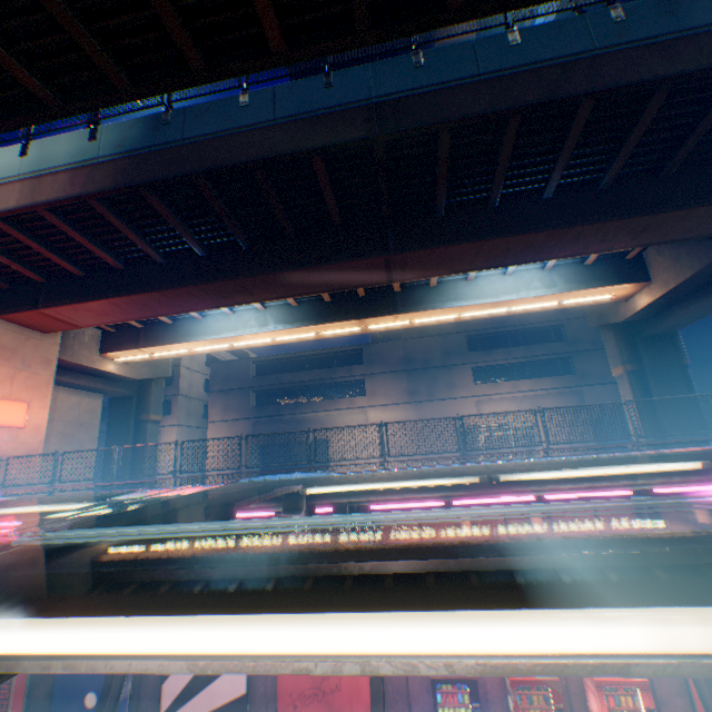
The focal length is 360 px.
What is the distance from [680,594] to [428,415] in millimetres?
31359

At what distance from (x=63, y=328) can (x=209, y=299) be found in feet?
24.6

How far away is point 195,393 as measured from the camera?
3825 centimetres

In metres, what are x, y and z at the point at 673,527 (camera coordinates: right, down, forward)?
(8.48, 4.59, 9.50)

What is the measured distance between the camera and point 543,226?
38.0ft

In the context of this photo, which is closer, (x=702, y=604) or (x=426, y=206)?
(x=702, y=604)

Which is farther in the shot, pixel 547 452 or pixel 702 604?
pixel 547 452

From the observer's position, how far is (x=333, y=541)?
597cm

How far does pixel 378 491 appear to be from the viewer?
4543 millimetres

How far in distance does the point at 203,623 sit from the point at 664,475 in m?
5.10

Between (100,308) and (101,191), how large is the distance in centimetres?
567

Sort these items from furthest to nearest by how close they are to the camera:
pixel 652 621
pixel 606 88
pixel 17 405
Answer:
pixel 17 405 > pixel 606 88 > pixel 652 621

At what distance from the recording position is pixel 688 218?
11422 mm

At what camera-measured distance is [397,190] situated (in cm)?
1156

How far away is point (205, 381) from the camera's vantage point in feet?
133

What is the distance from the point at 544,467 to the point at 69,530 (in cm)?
451

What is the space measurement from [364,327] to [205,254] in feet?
27.8

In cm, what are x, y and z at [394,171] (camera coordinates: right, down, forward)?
(118, -564, 1091)

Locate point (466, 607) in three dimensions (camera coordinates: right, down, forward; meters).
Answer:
(0.31, 0.72, 1.01)

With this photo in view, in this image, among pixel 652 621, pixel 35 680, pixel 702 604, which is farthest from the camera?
pixel 35 680

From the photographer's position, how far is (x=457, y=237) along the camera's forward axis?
12.0 m

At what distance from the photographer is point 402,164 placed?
34.6ft

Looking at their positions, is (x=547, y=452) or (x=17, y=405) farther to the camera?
(x=17, y=405)
